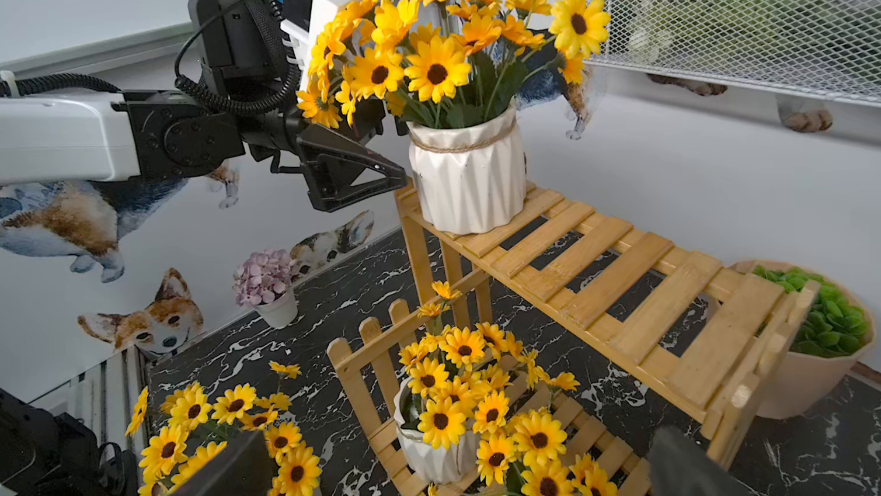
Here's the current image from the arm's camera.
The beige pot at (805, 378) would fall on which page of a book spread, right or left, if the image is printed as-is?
right
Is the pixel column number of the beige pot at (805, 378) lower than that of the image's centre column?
no
